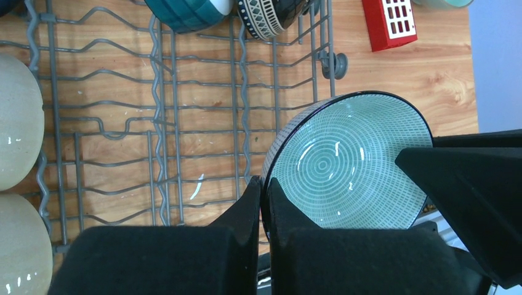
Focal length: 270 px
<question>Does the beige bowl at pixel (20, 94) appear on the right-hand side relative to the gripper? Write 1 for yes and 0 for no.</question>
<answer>0</answer>
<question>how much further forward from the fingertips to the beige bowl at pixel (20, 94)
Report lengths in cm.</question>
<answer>7.1</answer>
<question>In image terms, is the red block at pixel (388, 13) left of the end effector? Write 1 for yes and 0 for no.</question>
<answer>0</answer>
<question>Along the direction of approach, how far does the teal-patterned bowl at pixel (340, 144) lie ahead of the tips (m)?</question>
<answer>0.031</answer>
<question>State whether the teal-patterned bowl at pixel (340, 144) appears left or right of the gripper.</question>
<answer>right</answer>
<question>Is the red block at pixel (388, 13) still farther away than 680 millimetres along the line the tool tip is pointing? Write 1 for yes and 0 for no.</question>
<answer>0</answer>
